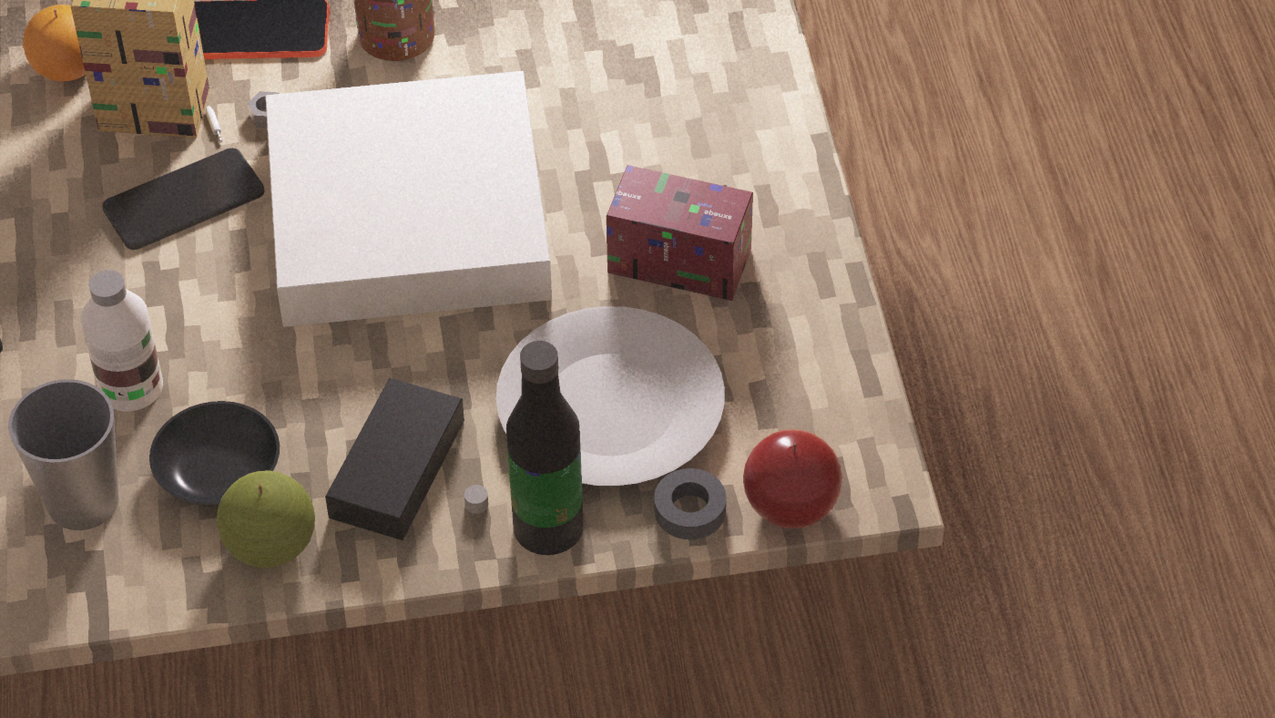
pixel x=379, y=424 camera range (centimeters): 245
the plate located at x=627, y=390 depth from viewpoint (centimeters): 251
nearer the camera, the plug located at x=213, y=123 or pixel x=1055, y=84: plug located at x=213, y=123
